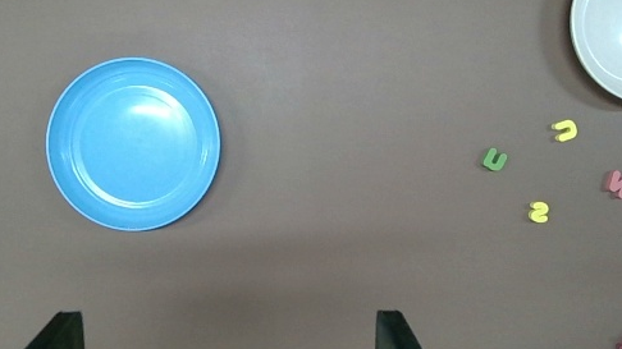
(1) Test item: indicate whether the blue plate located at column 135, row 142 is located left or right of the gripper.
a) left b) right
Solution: a
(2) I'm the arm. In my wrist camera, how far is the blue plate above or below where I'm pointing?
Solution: Up by 1.7 centimetres
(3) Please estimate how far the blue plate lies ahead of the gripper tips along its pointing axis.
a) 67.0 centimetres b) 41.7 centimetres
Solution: b
